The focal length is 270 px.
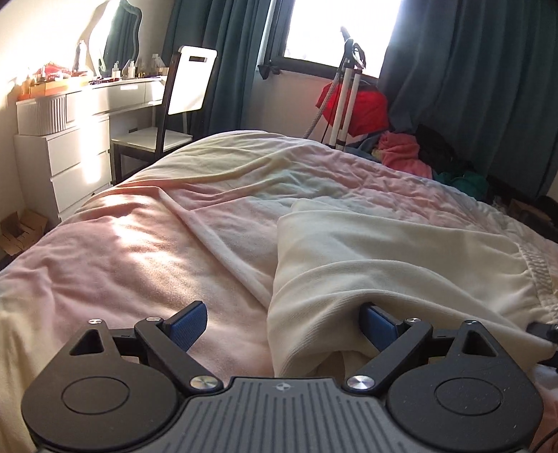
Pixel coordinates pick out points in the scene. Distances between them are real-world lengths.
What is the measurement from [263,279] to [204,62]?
1.323m

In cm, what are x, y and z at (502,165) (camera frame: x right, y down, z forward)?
(162.1, -47.1, 139.9)

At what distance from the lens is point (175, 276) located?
236 millimetres

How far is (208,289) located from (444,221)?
19.90 inches

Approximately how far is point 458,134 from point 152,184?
5.995ft

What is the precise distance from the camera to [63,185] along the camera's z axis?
830mm

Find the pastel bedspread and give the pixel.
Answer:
[138, 249]

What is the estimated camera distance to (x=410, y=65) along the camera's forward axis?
1.302m

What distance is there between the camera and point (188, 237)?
0.940 ft

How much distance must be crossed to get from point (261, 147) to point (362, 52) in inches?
41.90

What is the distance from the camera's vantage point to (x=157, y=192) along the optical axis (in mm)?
348

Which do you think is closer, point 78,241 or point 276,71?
point 78,241

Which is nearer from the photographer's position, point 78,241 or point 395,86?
point 78,241

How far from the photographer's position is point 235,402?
5.1 cm

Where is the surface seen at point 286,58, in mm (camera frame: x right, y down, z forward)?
(45, -1159, 1577)

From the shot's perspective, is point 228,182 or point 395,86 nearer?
point 228,182

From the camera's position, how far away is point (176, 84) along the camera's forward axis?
1055 millimetres

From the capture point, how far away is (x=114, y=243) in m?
0.250
